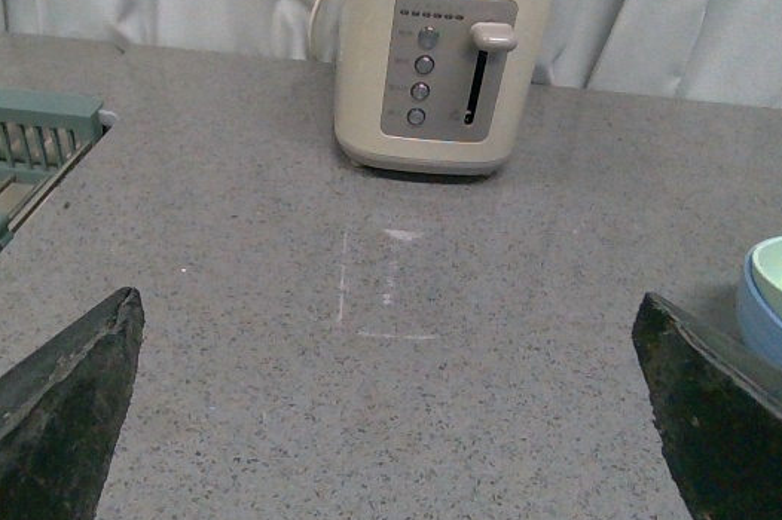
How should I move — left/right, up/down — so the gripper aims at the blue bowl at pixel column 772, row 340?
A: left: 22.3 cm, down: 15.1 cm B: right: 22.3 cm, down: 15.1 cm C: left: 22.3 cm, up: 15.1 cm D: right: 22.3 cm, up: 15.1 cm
B
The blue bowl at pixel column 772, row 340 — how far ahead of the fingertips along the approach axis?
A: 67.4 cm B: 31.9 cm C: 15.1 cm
C
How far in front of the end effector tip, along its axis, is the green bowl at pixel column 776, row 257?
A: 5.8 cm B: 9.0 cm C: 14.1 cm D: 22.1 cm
D
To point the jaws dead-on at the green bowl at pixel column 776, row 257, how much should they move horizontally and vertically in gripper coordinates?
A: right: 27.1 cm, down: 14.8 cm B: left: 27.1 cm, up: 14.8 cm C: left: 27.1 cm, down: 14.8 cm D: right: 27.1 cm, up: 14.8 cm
A
